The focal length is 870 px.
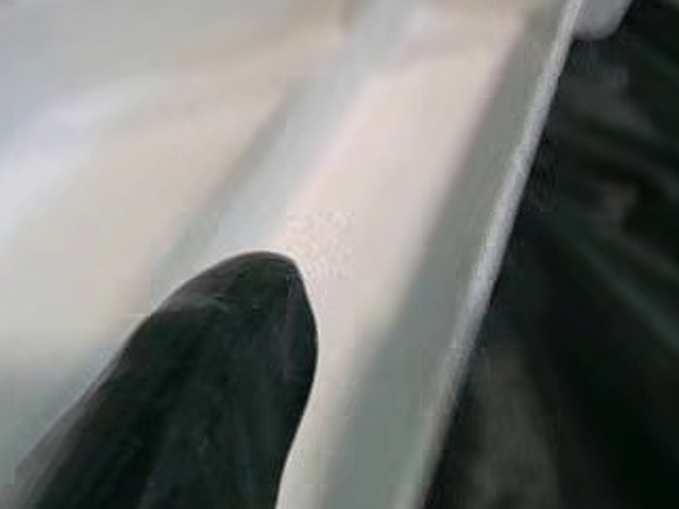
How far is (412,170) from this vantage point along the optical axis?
18.8 centimetres

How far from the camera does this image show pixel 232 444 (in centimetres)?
7.5

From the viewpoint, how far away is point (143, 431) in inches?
2.61

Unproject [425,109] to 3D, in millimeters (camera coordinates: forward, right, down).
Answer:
(205, 21, -35)

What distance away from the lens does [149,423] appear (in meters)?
0.067

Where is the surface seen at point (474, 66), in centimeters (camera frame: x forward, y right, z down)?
(22.3, 3.6, -5.0)

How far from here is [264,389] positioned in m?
0.083

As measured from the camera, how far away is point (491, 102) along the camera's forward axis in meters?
0.214

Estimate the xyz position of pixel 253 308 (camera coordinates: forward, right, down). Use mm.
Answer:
(86, -8, 5)

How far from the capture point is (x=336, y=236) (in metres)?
0.169

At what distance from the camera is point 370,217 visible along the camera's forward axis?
0.175 m

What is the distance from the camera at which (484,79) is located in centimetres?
22.0
